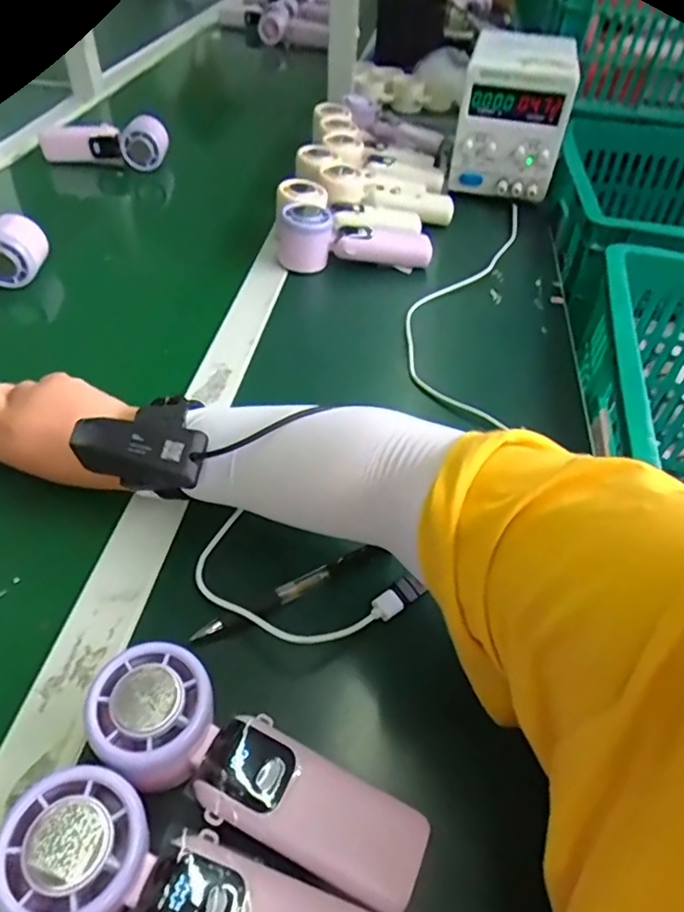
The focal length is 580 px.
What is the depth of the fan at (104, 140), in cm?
82.2
